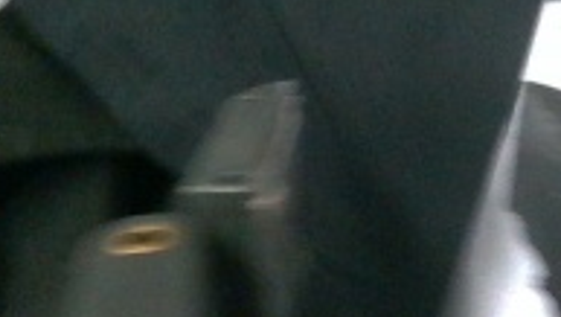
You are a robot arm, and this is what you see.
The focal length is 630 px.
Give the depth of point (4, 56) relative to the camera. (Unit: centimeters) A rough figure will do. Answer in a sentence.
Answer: Seen from the camera, point (4, 56) lies at a depth of 26 cm.
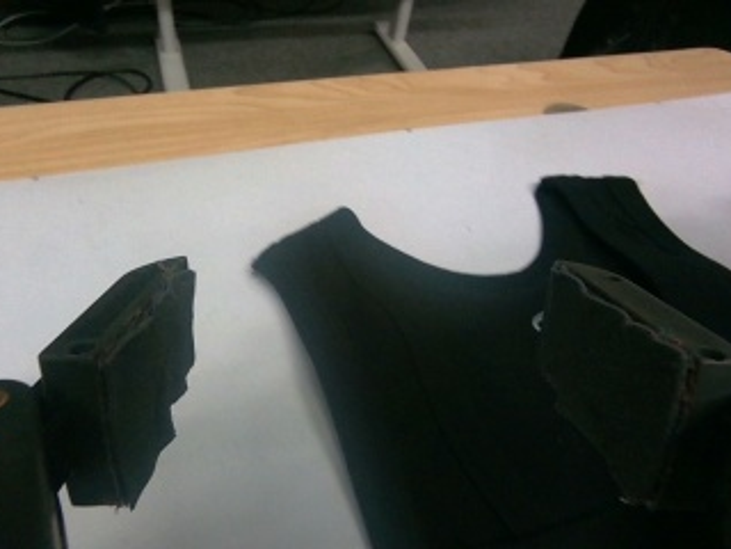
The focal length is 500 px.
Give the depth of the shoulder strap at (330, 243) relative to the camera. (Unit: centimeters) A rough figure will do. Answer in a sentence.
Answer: Seen from the camera, the shoulder strap at (330, 243) lies at a depth of 21 cm.
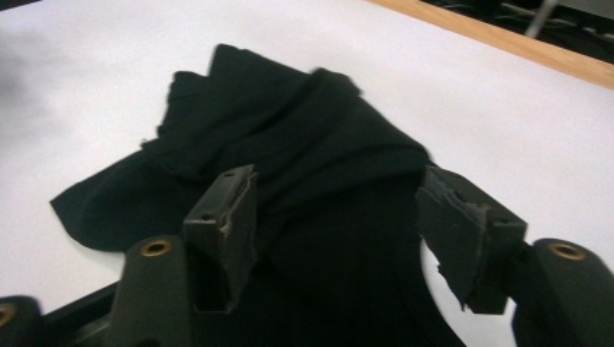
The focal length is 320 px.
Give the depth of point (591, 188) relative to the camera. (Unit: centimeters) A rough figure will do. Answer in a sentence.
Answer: Seen from the camera, point (591, 188) lies at a depth of 22 cm.
